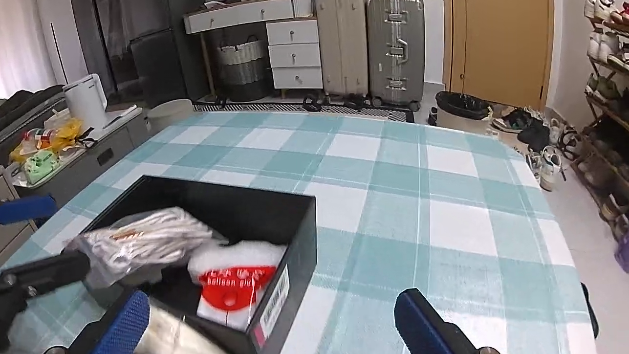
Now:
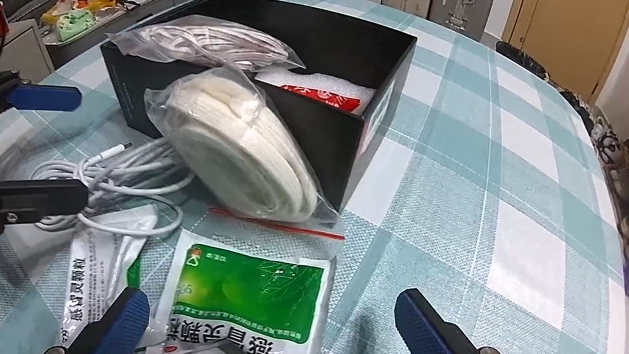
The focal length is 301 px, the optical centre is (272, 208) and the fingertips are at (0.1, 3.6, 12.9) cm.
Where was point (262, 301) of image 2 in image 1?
out of view
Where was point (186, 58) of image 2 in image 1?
[124, 276]
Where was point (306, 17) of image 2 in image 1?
[219, 194]
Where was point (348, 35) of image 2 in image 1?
[257, 205]
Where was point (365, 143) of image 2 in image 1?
[267, 332]
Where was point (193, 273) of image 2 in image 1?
out of view
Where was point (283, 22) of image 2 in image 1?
[202, 196]
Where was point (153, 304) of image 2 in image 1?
out of view
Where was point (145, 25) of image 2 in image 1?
[92, 226]
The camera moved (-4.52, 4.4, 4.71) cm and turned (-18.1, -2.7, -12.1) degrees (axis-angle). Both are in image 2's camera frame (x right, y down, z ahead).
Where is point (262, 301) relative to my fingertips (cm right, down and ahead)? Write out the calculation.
Same point in image 1: out of view, so can't triangulate
Depth ≈ 12.6 cm
Right of the camera = (x - centre x) · depth / focal length = (262 - 272) · 12.6 / 301 = -0.4 cm
Down from the camera = (y - centre y) · depth / focal length = (301 - 208) · 12.6 / 301 = 3.9 cm
From the fingertips = (right, down, depth) - fingertips = (-0.4, 3.9, 12.6) - (0.1, 3.6, 12.9) = (-0.5, 0.3, -0.3) cm
If I closed now, would that point be between the fingertips? yes
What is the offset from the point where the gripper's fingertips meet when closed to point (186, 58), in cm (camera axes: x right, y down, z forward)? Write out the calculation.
Same point in image 1: (124, 276)
Lens distortion: too large to triangulate
Depth ≈ 13.6 cm
Right of the camera ≈ -4.4 cm
Down from the camera ≈ -7.7 cm
From the fingertips = (right, down, depth) - fingertips = (-4.4, -7.7, 13.6) - (0.1, 3.6, 12.9) = (-4.5, -11.3, 0.7) cm
If I closed now, would that point be between the fingertips? no
